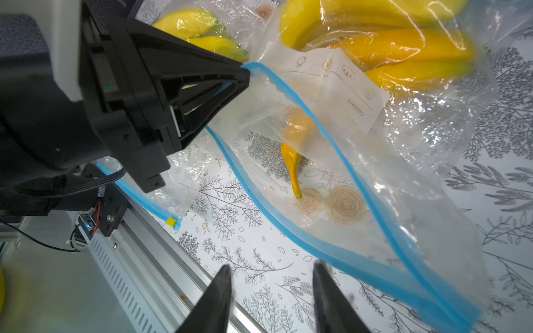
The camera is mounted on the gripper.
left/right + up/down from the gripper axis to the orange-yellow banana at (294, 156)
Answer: 28 millimeters right and 5 millimeters up
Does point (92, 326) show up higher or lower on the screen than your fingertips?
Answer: lower
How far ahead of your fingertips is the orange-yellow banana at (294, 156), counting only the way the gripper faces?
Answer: 132 millimeters
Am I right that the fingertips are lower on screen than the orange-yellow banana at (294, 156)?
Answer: yes
